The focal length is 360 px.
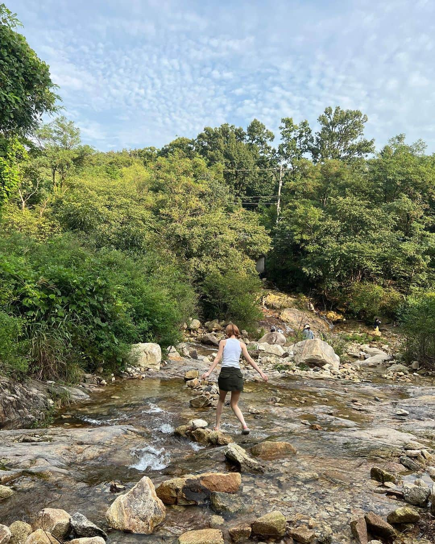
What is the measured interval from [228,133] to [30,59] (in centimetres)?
3898

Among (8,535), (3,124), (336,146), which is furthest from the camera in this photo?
(336,146)

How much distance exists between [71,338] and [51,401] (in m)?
1.57

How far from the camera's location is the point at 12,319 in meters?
6.18

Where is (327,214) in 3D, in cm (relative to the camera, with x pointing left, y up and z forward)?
(-904, 468, 2966)

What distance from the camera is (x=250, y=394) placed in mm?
8492

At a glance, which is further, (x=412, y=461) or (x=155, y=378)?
(x=155, y=378)

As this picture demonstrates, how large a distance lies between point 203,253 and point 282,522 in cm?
2056

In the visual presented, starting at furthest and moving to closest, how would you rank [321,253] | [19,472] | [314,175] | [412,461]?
[314,175] → [321,253] → [412,461] → [19,472]

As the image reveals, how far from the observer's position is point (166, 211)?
79.5 feet

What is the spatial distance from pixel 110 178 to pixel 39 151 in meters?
18.7

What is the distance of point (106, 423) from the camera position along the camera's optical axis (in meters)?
5.85

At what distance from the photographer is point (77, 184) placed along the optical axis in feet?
91.2

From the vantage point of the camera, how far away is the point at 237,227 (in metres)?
26.0

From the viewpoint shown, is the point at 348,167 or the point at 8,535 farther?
the point at 348,167

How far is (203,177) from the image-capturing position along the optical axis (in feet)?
116

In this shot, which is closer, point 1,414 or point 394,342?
point 1,414

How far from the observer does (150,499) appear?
3.09m

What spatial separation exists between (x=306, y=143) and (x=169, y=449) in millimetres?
47157

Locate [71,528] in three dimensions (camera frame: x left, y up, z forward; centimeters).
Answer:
(109, -193, 272)

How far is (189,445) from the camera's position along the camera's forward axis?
16.6 ft

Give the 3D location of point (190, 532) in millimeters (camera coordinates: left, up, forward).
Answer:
(211, -2025, 2805)

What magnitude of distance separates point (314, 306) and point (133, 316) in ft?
69.8
